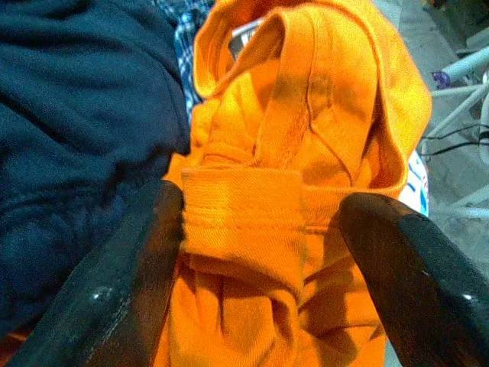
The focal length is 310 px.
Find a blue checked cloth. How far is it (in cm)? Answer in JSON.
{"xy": [187, 14], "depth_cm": 18.3}
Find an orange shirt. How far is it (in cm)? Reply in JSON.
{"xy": [316, 118], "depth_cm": 11.4}
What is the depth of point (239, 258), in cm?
8.8
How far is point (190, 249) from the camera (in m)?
0.09
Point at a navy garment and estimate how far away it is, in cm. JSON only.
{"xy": [94, 124], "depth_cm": 12.0}
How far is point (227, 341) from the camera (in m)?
0.09
